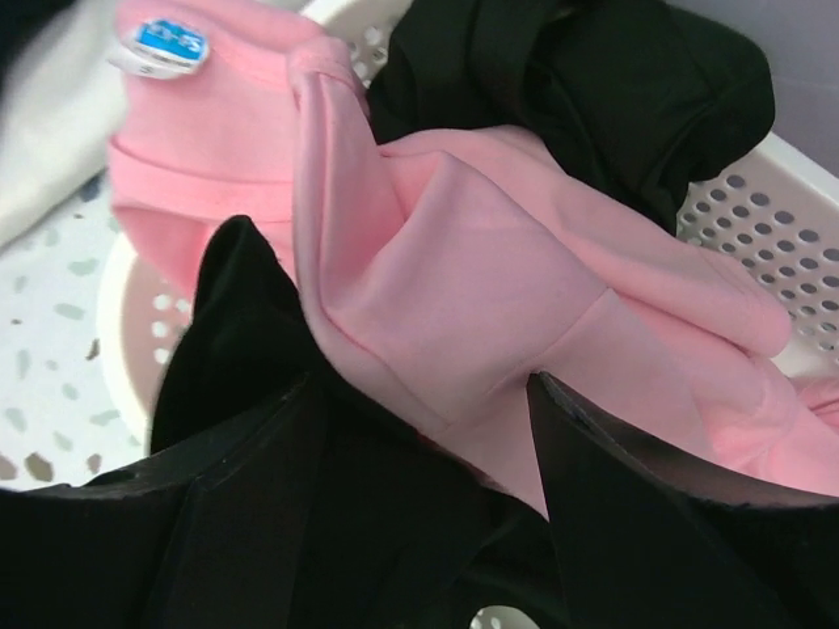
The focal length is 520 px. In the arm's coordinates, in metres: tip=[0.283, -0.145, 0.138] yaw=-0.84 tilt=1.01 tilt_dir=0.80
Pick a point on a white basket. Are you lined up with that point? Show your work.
White basket: at (767, 212)
Going straight down, the gripper lands at: (425, 384)
Offset right in the picture: about 0.130 m
Offset up in the picture: about 0.069 m
Picture right, in the arm's axes = (cos(yaw), sin(yaw)) = (cos(-0.84), sin(-0.84)) = (0.667, -0.745)
Picture up, in the arm's axes = (-sin(yaw), cos(yaw)) = (0.745, 0.667)
Move = offset right * picture right + offset up * picture up = 0.130 * (0.667, -0.745) + 0.069 * (0.745, 0.667) = (0.138, -0.051) m
New position = tip + move = (0.283, -0.145) + (0.138, -0.051) = (0.421, -0.196) m
Length of the move = sqrt(0.138^2 + (-0.051)^2) = 0.147 m
Lined up (within 0.02 m)? 0.147 >= 0.02, so no
